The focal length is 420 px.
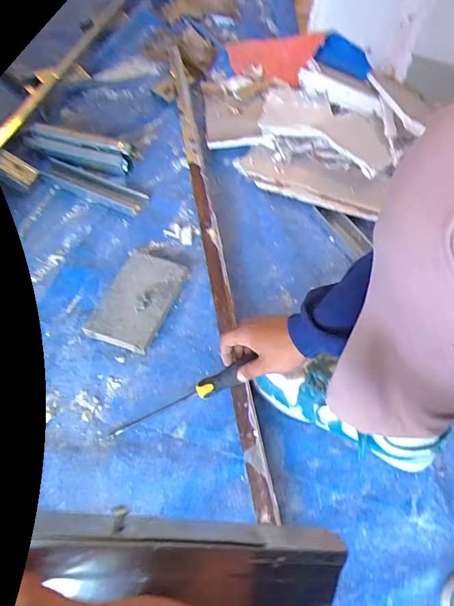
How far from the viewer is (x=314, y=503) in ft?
1.85

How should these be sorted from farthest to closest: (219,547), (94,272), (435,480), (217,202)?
(217,202)
(94,272)
(435,480)
(219,547)

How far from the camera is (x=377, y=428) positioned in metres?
0.48

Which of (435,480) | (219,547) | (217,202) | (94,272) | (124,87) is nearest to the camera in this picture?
(219,547)

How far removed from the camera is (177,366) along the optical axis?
2.133 ft

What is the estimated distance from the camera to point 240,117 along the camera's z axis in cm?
88.9

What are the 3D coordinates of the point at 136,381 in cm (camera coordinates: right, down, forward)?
(-13.5, 11.7, 63.2)

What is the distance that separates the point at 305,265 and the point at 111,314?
357 millimetres

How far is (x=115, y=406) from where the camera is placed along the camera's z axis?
61.3 centimetres

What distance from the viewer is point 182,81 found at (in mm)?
974

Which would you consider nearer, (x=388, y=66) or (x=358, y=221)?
(x=358, y=221)

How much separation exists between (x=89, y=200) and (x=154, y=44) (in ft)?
1.62

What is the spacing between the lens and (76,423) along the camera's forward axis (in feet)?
1.96

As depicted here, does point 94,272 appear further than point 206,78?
No

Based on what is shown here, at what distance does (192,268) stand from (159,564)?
1.954 feet

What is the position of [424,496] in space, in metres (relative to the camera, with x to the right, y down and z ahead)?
(0.270, 0.264, 0.578)

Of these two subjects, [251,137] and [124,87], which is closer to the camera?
[251,137]

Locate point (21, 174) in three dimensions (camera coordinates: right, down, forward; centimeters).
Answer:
(-38.0, -23.8, 78.3)

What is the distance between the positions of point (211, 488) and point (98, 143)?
0.65 metres

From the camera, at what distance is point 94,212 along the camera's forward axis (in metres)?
0.80

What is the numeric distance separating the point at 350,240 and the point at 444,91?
24.37 inches

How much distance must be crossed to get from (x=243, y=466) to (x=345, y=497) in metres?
0.14

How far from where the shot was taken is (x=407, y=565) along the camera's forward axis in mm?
534
